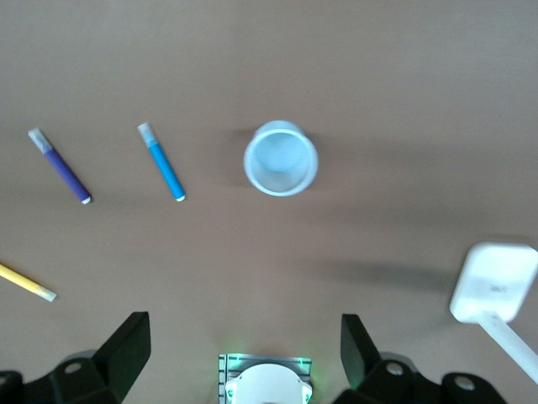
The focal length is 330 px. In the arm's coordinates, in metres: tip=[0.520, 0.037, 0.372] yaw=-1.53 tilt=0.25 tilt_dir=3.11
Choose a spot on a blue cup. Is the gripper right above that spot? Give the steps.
Blue cup: pixel (281, 158)
Going straight down, the gripper lands at: (265, 156)
Error right in the picture: about 0.024 m
Error up in the picture: about -0.004 m
Picture right, in the arm's axes = (cos(yaw), sin(yaw)) = (cos(-1.53), sin(-1.53)) = (0.041, -0.999)
Picture up, in the arm's axes = (-sin(yaw), cos(yaw)) = (0.999, 0.041)
Move = error right * picture right + error up * picture up = 0.024 * (0.041, -0.999) + (-0.004) * (0.999, 0.041) = (-0.003, -0.024) m
Target = tip + move = (0.520, 0.037) + (-0.003, -0.024) = (0.517, 0.013) m
Length of the move = sqrt((-0.003)^2 + (-0.024)^2) = 0.024 m
Lined up (within 0.02 m)? 0.024 >= 0.02, so no
